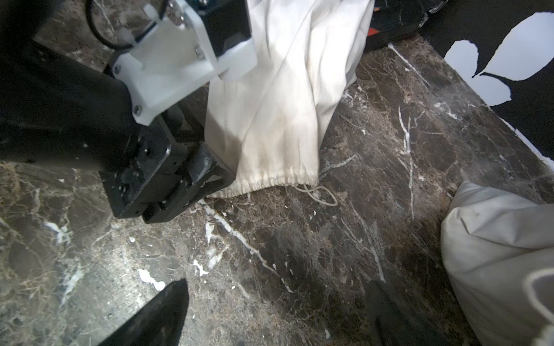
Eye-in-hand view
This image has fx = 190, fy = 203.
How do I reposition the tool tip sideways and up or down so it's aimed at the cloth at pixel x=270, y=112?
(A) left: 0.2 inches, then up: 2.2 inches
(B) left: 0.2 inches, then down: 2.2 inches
A
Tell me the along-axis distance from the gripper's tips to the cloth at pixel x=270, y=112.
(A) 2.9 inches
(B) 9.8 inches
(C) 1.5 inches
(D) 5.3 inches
D
